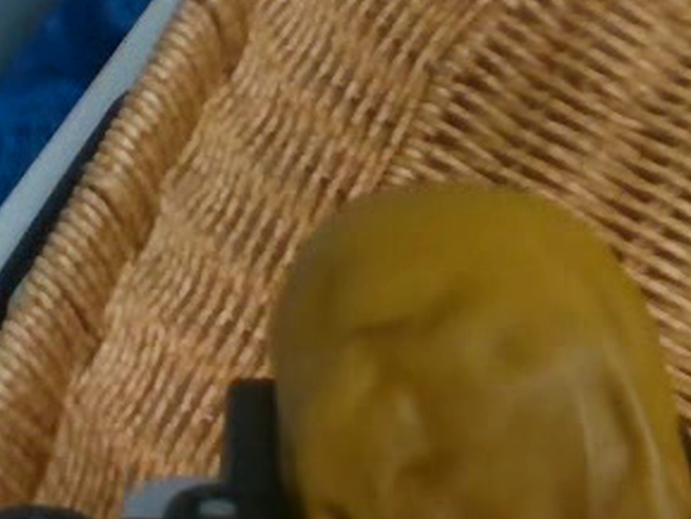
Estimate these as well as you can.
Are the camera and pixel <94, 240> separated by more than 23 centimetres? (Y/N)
Y

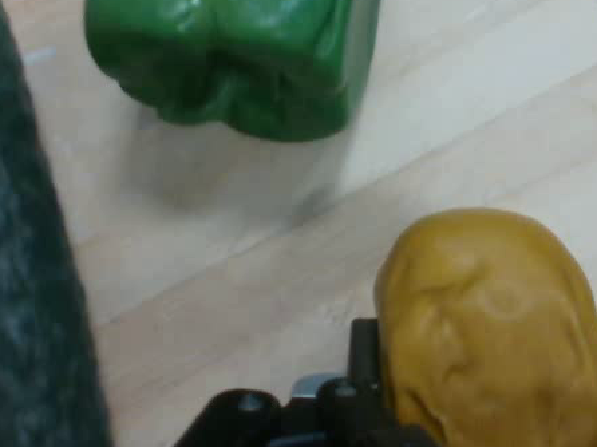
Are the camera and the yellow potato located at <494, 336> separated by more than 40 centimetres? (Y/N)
N

